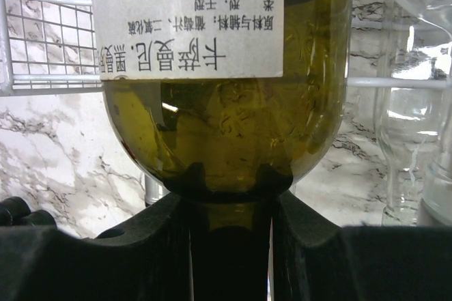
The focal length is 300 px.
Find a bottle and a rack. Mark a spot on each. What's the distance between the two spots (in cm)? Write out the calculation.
Bottle: pixel (223, 46), depth ≈ 7.1 cm
Rack: pixel (40, 62), depth ≈ 28.9 cm
Offset in the image plane ≈ 20.4 cm
Depth offset = 28.9 - 7.1 = 21.8 cm
Straight-line distance = sqrt(offset in the image plane^2 + depth offset^2) = sqrt(20.4^2 + 21.8^2) = 29.9 cm
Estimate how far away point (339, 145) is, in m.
0.240
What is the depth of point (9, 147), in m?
0.354
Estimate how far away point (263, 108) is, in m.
0.078
